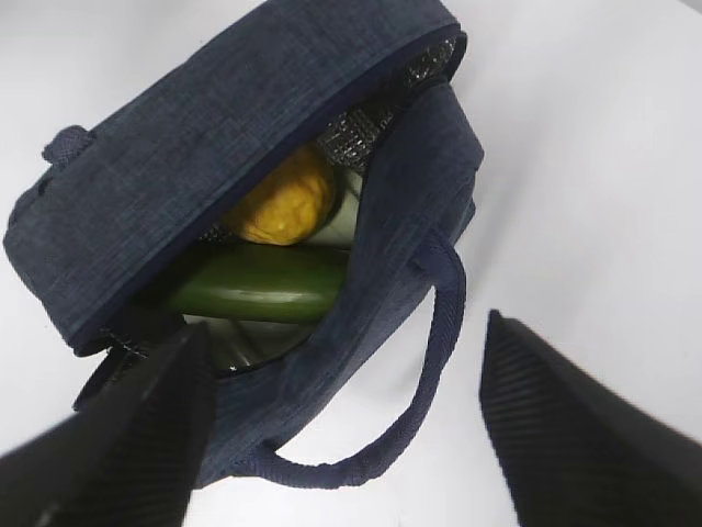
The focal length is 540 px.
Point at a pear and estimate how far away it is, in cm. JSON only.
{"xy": [283, 202], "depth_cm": 26.9}
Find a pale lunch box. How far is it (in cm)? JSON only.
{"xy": [244, 342], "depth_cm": 29.1}
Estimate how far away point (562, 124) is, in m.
0.395
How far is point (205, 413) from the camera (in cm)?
11.3
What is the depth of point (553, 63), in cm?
40.3
